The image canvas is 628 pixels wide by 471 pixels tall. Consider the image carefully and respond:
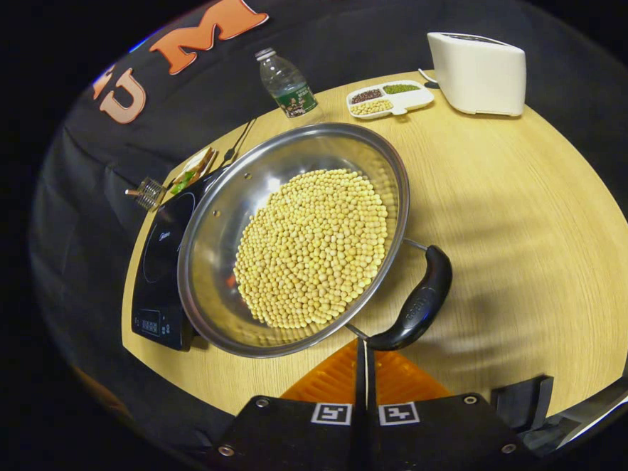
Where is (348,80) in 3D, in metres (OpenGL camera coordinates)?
(0.064, 0.497, -0.498)

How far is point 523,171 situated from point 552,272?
0.428 feet

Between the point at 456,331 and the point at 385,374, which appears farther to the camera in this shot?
the point at 456,331

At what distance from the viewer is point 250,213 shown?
0.276 metres

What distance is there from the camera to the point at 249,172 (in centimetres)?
26.8

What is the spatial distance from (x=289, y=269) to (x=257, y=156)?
0.526 ft

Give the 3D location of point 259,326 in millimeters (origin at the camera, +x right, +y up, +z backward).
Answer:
(-52, -90, -185)

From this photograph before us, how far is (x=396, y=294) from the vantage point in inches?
6.50

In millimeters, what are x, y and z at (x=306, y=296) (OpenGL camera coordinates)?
(-7, -57, -184)

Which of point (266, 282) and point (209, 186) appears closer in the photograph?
point (266, 282)

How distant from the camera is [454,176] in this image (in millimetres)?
192

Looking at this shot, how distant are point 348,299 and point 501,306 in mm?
119

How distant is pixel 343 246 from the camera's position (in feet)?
0.624

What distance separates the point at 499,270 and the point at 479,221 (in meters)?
0.054

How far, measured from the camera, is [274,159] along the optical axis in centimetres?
26.0

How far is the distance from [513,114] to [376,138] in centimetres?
24.1

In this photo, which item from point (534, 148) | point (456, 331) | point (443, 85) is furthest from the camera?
point (443, 85)

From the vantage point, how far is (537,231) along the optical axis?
0.123 metres

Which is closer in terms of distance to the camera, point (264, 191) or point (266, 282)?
point (266, 282)

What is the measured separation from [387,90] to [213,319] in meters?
0.481

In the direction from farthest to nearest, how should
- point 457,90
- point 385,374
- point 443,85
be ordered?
point 443,85 > point 457,90 > point 385,374

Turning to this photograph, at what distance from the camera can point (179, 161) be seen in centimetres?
74.8

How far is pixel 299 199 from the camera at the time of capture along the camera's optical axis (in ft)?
0.803
